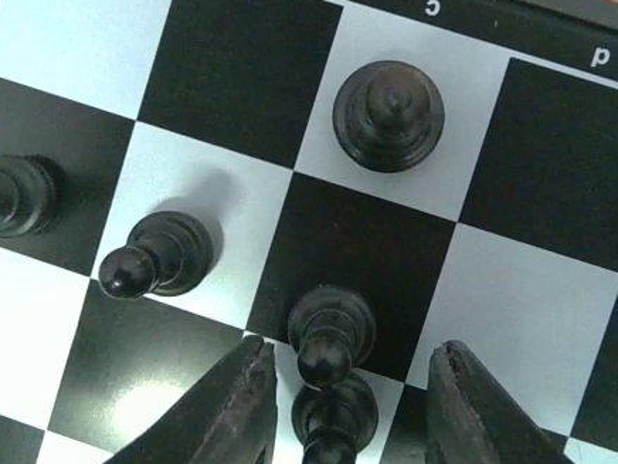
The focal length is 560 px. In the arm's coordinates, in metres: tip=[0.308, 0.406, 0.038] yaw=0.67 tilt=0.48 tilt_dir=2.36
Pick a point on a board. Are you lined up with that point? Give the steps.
Board: at (577, 161)
Going straight down, the gripper lands at: (358, 361)
Gap right in the picture ≈ 0.040 m
Gap up in the picture ≈ 0.034 m
Picture right, in the arm's axes = (cos(yaw), sin(yaw)) = (cos(0.67), sin(0.67)) = (0.784, 0.621)
Picture up, in the arm's axes = (-sin(yaw), cos(yaw)) = (-0.621, 0.784)
Move = gap right × picture right + gap up × picture up = 0.040 × (0.784, 0.621) + 0.034 × (-0.621, 0.784) = (0.010, 0.051) m
New position = tip + move = (0.308, 0.406) + (0.010, 0.051) = (0.318, 0.457) m
Distance to move = √(0.010² + 0.051²) = 0.052 m
Lined up (within 0.02 m)? 0.052 ≥ 0.02, so no
